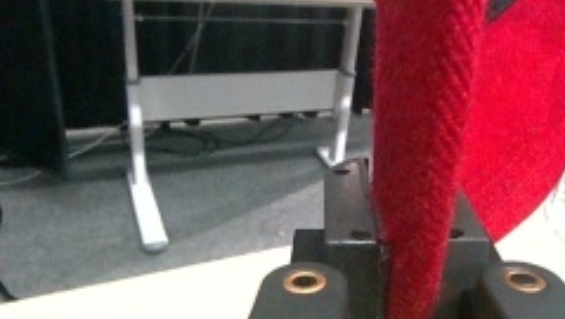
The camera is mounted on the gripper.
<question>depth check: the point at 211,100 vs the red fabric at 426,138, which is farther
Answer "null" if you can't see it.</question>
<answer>the point at 211,100</answer>
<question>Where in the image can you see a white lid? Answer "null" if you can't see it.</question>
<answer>null</answer>
